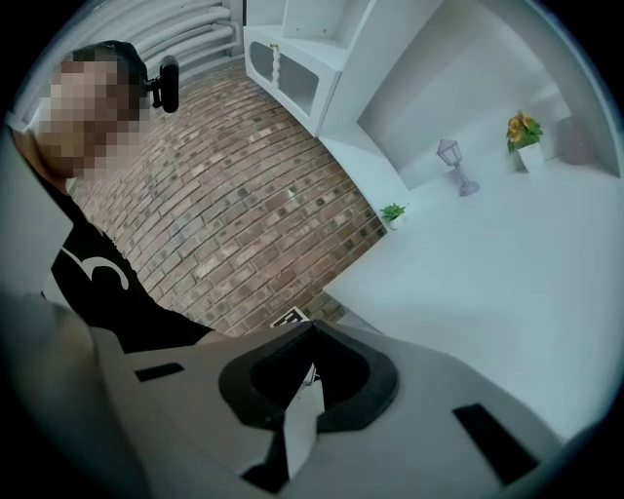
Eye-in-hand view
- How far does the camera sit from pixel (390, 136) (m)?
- That's 0.547 m.
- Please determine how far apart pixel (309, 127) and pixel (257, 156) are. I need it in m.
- Roughly 0.273 m in a straight line.
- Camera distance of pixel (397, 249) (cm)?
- About 40.0 cm from the camera.
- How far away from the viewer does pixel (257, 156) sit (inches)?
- 23.9 in or so.
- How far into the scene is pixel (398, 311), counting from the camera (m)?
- Pixel (398, 311) sits about 0.208 m away.
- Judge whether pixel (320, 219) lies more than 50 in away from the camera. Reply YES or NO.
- NO
